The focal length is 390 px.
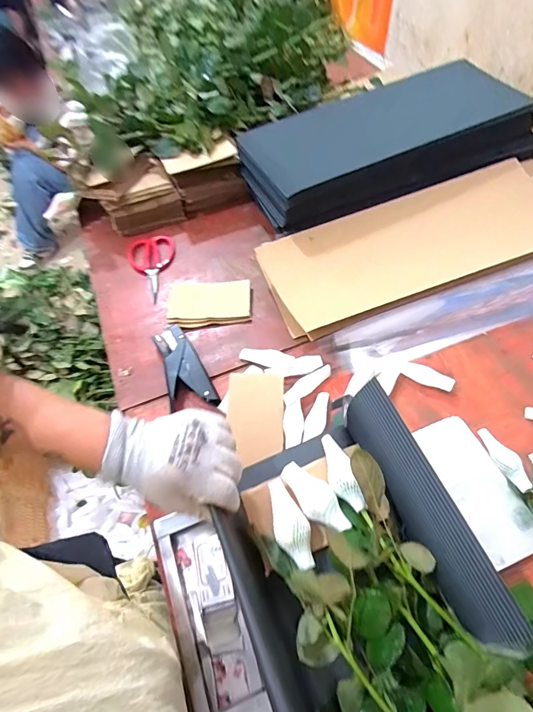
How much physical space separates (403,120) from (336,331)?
586mm

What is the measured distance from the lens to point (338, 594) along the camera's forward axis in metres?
0.311

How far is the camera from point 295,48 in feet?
2.872

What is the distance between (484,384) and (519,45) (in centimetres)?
76.5

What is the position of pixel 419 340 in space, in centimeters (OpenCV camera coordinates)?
(24.9, -2.5, 63.0)

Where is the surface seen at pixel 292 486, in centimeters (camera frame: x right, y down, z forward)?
(2.7, 13.4, 39.9)

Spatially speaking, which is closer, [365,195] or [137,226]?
[365,195]

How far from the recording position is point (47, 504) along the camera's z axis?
47.63 inches

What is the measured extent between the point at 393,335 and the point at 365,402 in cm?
28.2

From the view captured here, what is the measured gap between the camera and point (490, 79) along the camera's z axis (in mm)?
849

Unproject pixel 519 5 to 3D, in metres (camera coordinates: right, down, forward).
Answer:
(0.524, -0.725, 0.802)

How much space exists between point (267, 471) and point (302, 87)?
35.55 inches

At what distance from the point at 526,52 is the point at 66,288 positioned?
1924mm

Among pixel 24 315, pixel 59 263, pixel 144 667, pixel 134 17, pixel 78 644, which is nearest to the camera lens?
pixel 78 644

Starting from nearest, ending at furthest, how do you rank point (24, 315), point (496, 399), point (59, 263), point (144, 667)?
1. point (144, 667)
2. point (496, 399)
3. point (24, 315)
4. point (59, 263)

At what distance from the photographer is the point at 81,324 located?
44.57 inches

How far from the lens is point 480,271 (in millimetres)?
619

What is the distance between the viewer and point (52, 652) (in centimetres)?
22.1

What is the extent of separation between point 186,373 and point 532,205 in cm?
75.1

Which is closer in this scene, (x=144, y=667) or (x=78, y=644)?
(x=78, y=644)

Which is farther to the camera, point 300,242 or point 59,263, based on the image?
point 59,263

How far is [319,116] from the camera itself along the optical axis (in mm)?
812

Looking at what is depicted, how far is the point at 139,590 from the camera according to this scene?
0.484 metres
